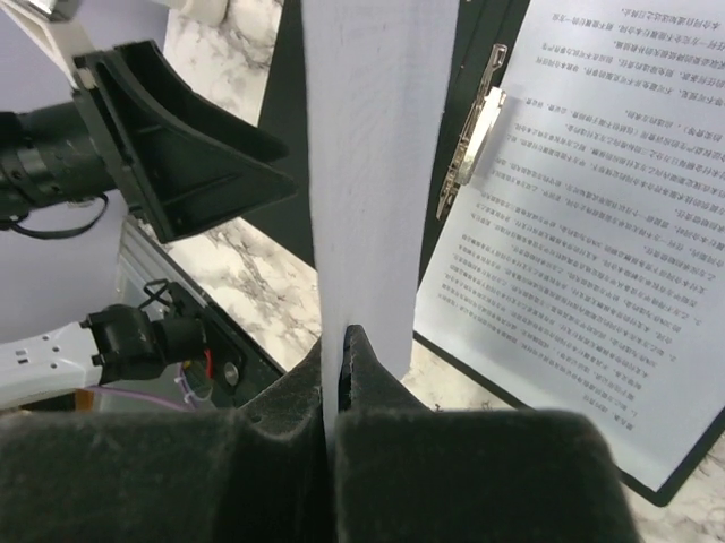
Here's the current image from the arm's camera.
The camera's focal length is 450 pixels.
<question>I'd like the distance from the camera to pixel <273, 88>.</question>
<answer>48.4cm</answer>
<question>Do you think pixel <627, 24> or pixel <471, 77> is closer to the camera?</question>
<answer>pixel <627, 24></answer>
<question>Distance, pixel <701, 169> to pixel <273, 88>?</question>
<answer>40.1cm</answer>
